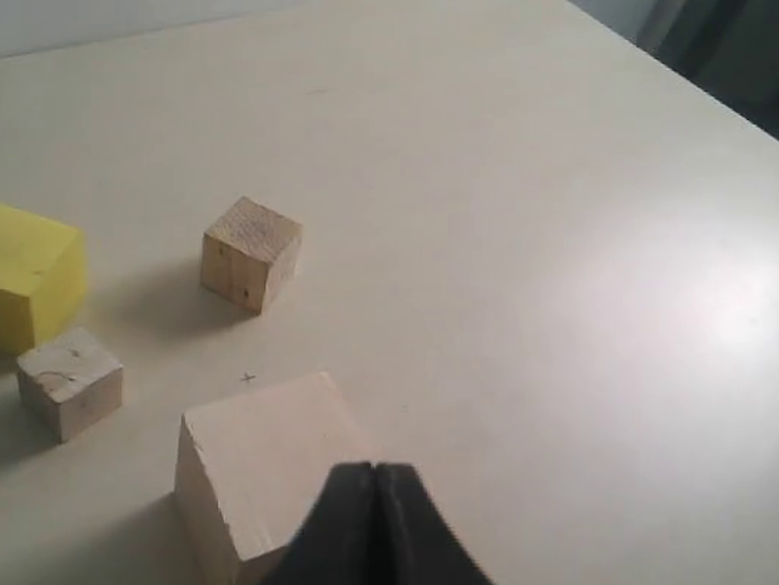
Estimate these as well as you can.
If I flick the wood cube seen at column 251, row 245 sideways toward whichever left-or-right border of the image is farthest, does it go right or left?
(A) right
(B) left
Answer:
A
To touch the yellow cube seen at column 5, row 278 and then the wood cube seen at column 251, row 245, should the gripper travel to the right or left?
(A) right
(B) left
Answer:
A
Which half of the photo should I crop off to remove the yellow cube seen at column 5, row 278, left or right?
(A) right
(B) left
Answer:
B
